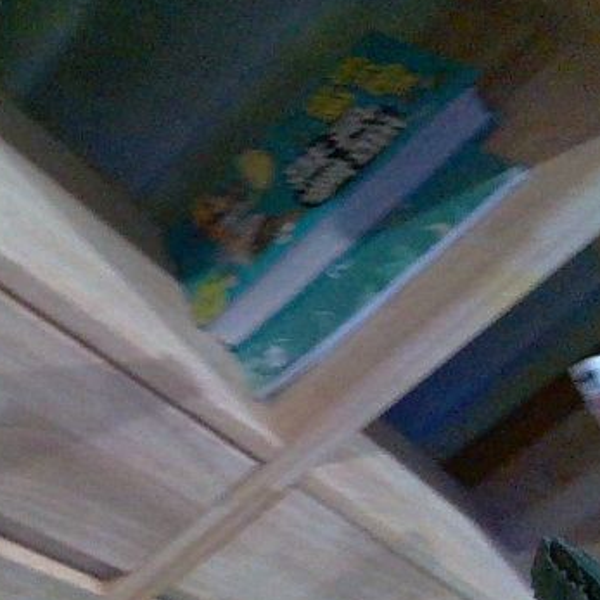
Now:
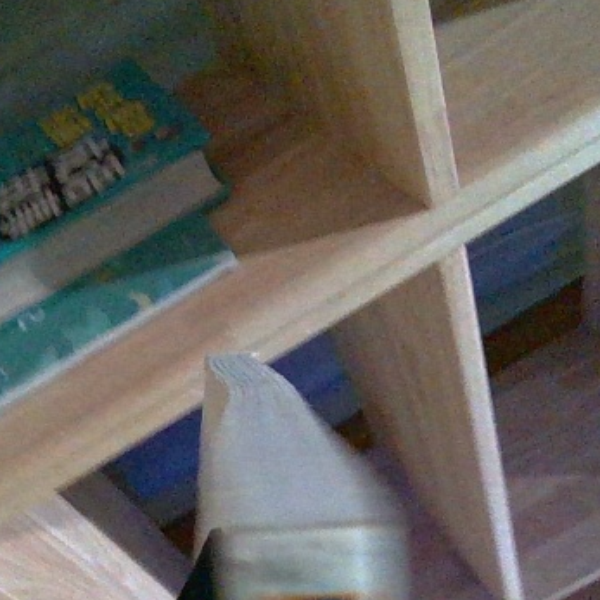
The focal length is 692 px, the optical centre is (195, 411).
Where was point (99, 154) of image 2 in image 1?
[371, 117]
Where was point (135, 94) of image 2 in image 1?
[388, 58]
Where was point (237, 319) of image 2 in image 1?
[539, 220]
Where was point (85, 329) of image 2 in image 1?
[395, 263]
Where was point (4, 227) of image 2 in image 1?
[305, 198]
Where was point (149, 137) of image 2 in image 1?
[417, 89]
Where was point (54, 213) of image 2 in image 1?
[350, 174]
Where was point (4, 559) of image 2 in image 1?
[344, 476]
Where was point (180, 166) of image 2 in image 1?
[456, 105]
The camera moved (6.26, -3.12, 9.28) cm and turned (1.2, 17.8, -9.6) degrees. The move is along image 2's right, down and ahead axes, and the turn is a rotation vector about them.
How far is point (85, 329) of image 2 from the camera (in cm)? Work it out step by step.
Match in image 1: (395, 263)
Lens distortion: small
Corrected for the turn = (395, 263) rotated by (-1.2, -17.8, 9.6) degrees = (195, 300)
Parallax in x = 195 - 85 = 110 px
Pixels from centre = 195 - 195 = 0 px
Depth = (focal length × move right - pixels from centre × move ahead) / parallax = (692 × 6.26 - 0 × 9.28) / 110 = (4331.92 - 0) / 110 = 4331.92 / 110 = 39.4 cm
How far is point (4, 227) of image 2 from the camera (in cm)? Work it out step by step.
Match in image 1: (305, 198)
Lens distortion: small
Corrected for the turn = (305, 198) rotated by (-1.2, -17.8, 9.6) degrees = (122, 219)
Parallax in x = 122 - 4 = 118 px
Pixels from centre = 122 - 195 = -73 px
Depth = (focal length × move right - pixels from centre × move ahead) / parallax = (692 × 6.26 - (-73) × 9.28) / 118 = (4331.92 - (-677.44)) / 118 = 5009.36 / 118 = 42.5 cm
